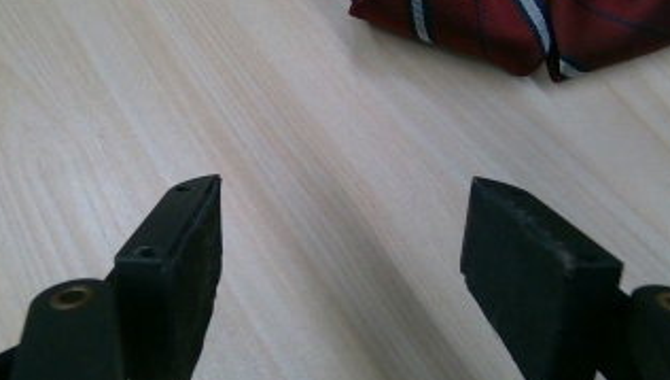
in the picture how much farther away point (x=9, y=52) is than point (x=535, y=32)
Report lengths in mm.
~32 mm
in the picture how much farther away point (x=247, y=313) is than point (x=592, y=285)
Report lengths in mm.
~83 mm
So how far away from us is point (x=543, y=100) in this picture (mm)?
~164 mm
How much distance separates the camera from point (x=598, y=49) (mm)?
~154 mm
Judging from the image, how far is point (x=592, y=285) from point (x=598, y=49) (mm)?
~114 mm
What's the spatial distance between point (x=247, y=313) and point (x=456, y=117) (mm)?
~98 mm
Tell me the distance between the camera and point (x=456, y=117). Report lengths in mm.
~164 mm
For the log: distance between point (x=535, y=32) and point (x=543, y=100) (mm)?
~25 mm
